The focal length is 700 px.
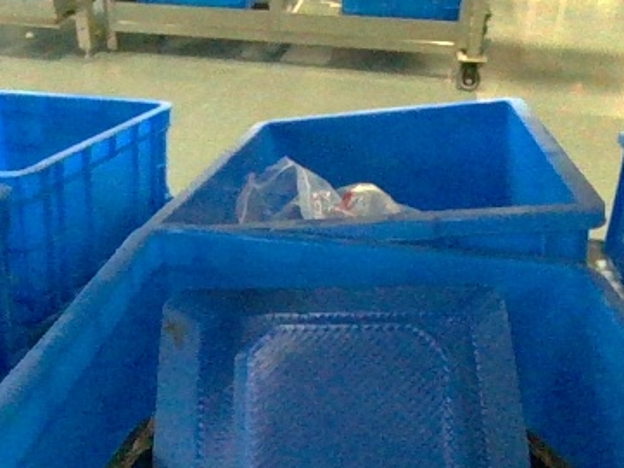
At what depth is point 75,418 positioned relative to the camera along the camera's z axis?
1.180ft

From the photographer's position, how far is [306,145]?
0.952m

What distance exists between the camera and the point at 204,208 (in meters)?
0.677

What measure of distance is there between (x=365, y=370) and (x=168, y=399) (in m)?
0.022

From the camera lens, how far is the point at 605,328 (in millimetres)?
420

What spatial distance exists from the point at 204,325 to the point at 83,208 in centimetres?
70.6

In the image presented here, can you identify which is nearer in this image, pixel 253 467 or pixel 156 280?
pixel 253 467

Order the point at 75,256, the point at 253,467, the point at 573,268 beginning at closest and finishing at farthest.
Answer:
the point at 253,467
the point at 573,268
the point at 75,256

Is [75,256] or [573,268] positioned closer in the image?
[573,268]

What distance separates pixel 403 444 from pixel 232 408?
0.019 metres

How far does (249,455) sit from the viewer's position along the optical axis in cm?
7.2

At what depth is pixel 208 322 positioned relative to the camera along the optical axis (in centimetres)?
8.0

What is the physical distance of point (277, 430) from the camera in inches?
2.88

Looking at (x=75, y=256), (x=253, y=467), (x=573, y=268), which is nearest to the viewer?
(x=253, y=467)

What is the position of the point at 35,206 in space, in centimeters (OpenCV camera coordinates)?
(-25.9, -2.6, 64.3)

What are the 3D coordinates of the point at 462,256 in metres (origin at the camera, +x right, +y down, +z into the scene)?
(0.104, 0.017, 0.498)

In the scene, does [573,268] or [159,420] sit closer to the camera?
[159,420]

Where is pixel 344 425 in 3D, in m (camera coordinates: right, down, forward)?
(0.003, 0.020, 0.073)

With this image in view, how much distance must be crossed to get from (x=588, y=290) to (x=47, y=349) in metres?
0.333

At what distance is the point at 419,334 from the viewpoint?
0.080 meters

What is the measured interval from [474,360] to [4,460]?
0.267 meters

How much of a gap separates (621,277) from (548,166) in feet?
0.872

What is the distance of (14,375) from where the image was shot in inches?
12.34
